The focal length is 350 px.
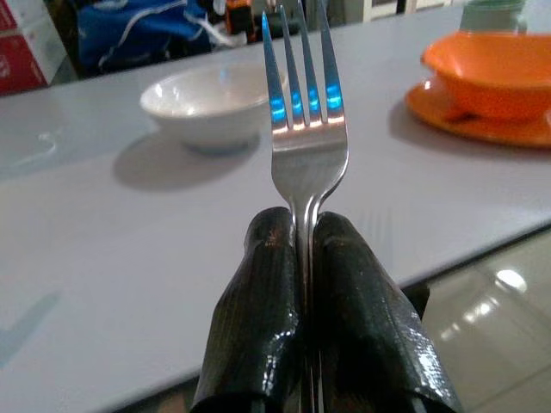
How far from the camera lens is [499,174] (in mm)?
279

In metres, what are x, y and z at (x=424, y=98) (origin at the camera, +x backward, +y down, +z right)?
(-0.393, -0.118, 0.168)

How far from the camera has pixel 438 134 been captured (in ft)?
1.11

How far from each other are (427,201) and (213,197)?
17.1 cm

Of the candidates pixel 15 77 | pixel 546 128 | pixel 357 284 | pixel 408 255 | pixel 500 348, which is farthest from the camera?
pixel 500 348

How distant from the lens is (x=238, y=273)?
7.0 centimetres

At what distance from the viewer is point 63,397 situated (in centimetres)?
17.7

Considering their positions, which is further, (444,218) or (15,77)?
(15,77)

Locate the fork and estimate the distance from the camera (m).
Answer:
[310,159], 0.112 m

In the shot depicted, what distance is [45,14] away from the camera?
31.34 inches

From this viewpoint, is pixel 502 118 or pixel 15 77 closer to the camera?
pixel 502 118

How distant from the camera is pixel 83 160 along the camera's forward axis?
389 millimetres

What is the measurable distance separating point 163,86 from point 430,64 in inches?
11.22

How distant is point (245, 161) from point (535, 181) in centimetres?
24.2

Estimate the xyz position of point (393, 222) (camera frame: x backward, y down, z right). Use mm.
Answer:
(-250, 14, 85)

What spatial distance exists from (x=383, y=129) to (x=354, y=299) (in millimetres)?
329

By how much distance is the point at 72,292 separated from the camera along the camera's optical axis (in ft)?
0.76

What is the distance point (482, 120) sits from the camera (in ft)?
1.12
